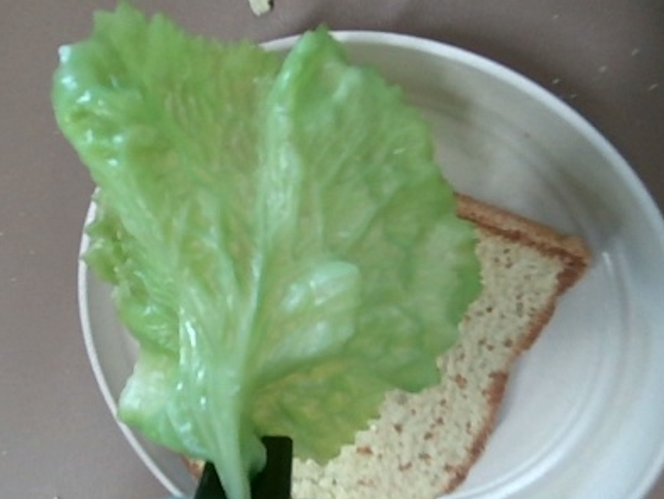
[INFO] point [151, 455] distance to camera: 0.265 metres
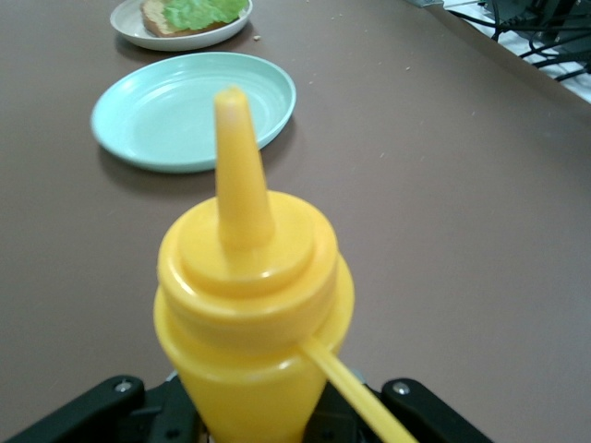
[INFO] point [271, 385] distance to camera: 0.079 metres
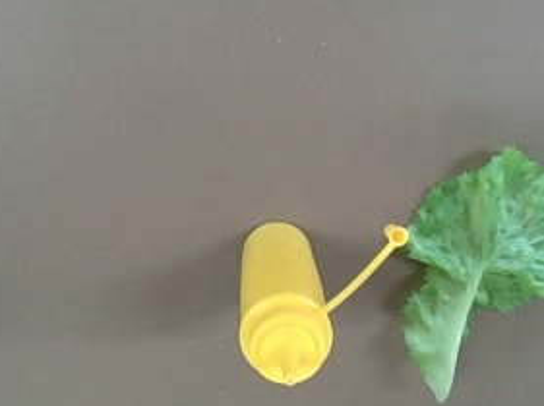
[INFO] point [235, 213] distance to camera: 0.514 metres
